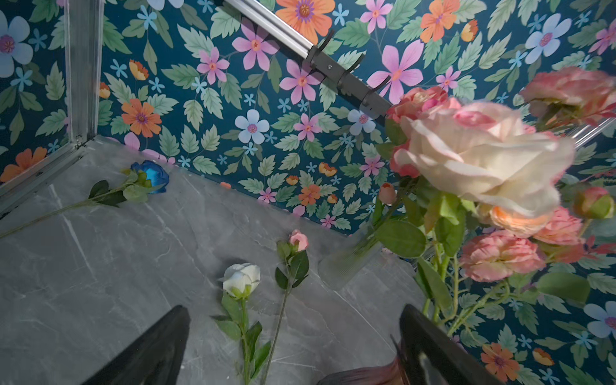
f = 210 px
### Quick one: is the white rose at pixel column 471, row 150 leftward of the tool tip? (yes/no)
No

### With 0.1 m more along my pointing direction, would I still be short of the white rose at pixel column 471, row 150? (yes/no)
No

